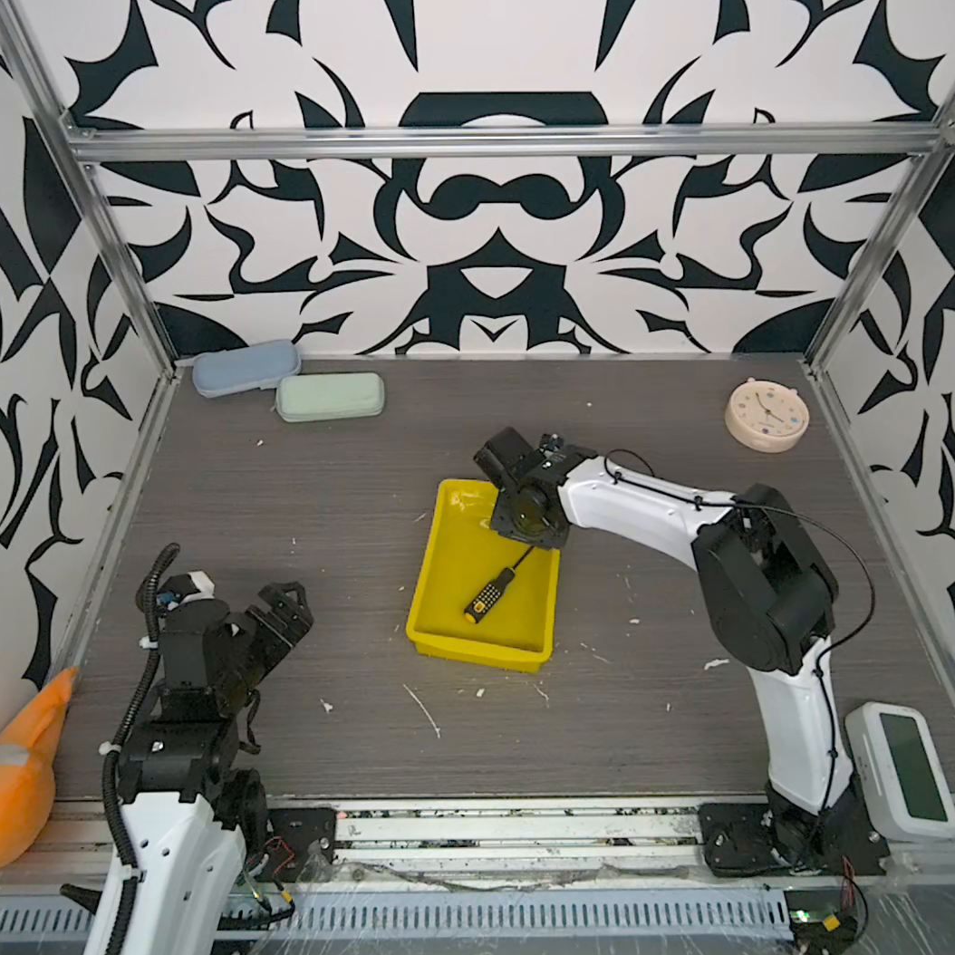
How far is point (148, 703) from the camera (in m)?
0.612
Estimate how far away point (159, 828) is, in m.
0.523
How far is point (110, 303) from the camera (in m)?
1.114
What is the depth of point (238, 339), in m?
1.243
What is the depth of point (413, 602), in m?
0.865
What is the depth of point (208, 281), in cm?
115.3
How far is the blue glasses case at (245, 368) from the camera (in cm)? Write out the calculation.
Opposite edges: (191, 379), (299, 356)
True span ~ 18.4 cm
Apparent span = sqrt((299 - 191)**2 + (379 - 356)**2) = 110 px
Focal length ~ 690 px
Distance from the camera = focal length * true span / apparent span = 690 * 18.4 / 110 = 115.4 cm
